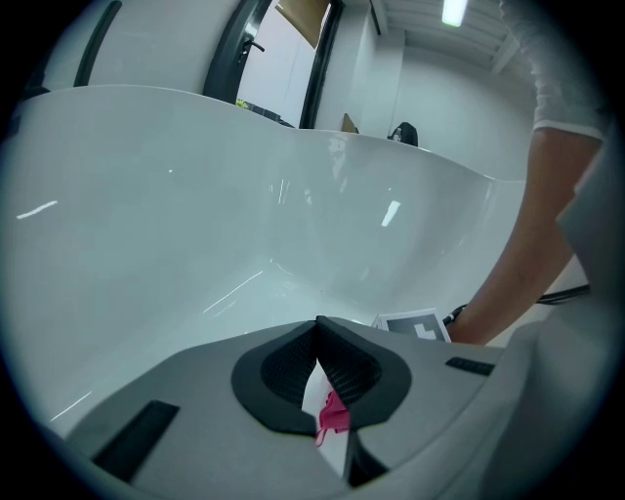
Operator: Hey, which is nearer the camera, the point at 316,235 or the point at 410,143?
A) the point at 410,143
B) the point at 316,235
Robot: B) the point at 316,235
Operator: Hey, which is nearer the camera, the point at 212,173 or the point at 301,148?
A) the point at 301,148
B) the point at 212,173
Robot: B) the point at 212,173
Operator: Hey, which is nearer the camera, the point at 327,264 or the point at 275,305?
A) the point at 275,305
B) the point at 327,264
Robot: A) the point at 275,305
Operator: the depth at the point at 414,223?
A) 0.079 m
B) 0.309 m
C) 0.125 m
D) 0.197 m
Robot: B) 0.309 m
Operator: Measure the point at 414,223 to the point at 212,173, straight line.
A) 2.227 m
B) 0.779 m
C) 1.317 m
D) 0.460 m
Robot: D) 0.460 m
